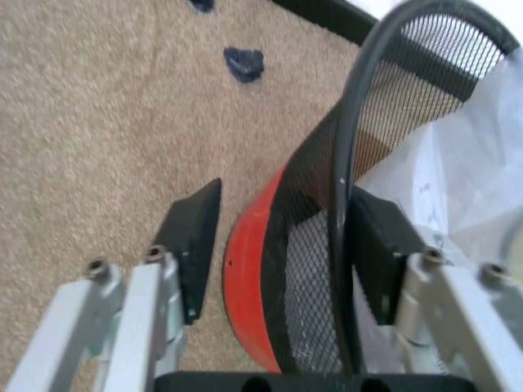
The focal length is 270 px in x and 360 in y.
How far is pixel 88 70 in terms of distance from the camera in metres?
0.312

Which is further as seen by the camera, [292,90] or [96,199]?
[292,90]

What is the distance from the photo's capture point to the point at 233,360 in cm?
32.9

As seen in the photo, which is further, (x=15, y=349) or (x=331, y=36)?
(x=331, y=36)

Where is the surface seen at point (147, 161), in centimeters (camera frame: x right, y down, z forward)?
(-13.8, -3.4, 32.5)

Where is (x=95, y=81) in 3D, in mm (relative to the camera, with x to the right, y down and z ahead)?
(-197, -104, 313)

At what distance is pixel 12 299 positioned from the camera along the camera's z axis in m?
0.255

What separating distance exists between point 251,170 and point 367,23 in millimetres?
290

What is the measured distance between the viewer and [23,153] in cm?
27.5

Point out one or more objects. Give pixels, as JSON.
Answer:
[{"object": "bag", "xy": [466, 163]}]

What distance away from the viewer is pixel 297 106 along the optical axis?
427 millimetres

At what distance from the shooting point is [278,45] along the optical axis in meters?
0.427

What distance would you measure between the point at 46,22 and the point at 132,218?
19.5cm

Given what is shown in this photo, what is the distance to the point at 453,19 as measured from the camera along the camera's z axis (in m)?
0.175

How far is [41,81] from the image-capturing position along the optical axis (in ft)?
0.954

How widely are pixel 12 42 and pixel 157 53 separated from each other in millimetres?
148

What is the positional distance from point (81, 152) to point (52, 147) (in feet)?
0.091

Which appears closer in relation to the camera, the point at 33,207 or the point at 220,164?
the point at 33,207
